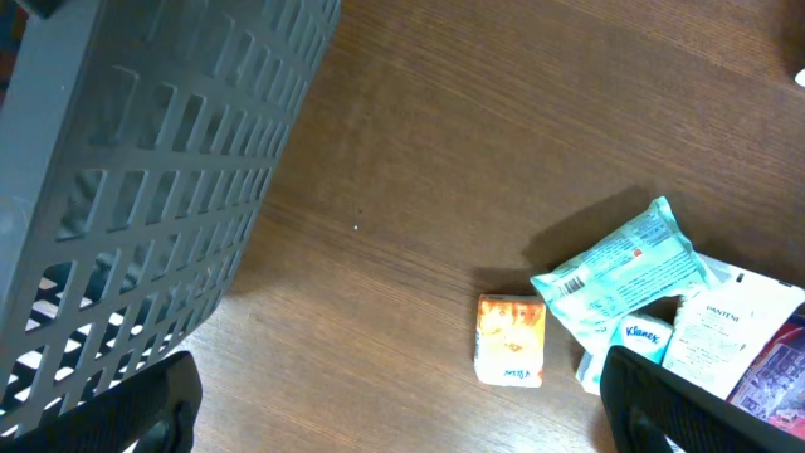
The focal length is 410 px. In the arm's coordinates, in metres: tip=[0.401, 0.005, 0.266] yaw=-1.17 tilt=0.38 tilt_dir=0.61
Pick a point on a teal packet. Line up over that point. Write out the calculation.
Teal packet: pixel (642, 266)
Going straight down, the gripper lands at: (430, 240)
Error right in the image ≈ 0.166 m
Error up in the image ≈ -0.013 m
Image right, in the arm's axes = (cos(yaw), sin(yaw)) = (cos(-1.17), sin(-1.17)) = (0.390, -0.921)
Image up, in the arm's axes = (-sin(yaw), cos(yaw)) = (0.921, 0.390)
Move = error right × image right + error up × image up = 0.166 × (0.390, -0.921) + (-0.013) × (0.921, 0.390) = (0.053, -0.158) m
Goal = tip + move = (0.401, 0.005) + (0.053, -0.158) = (0.454, -0.153) m
Distance to move = √(0.053² + (-0.158)²) = 0.167 m
Lined up before moving (within 0.02 m)? 0.167 ≥ 0.02, so no
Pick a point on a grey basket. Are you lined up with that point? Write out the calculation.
Grey basket: pixel (160, 83)
Going straight down, the gripper lands at: (430, 240)
Error right in the image ≈ -0.101 m
Error up in the image ≈ 0.084 m
Image right, in the arm's axes = (cos(yaw), sin(yaw)) = (cos(-1.17), sin(-1.17)) = (0.390, -0.921)
Image up, in the arm's axes = (-sin(yaw), cos(yaw)) = (0.921, 0.390)
Move = error right × image right + error up × image up = -0.101 × (0.390, -0.921) + 0.084 × (0.921, 0.390) = (0.038, 0.126) m
Goal = tip + move = (0.401, 0.005) + (0.038, 0.126) = (0.439, 0.131) m
Distance to move = √(0.038² + 0.126²) = 0.132 m
Lined up (within 0.02 m)? 0.132 ≥ 0.02, so no
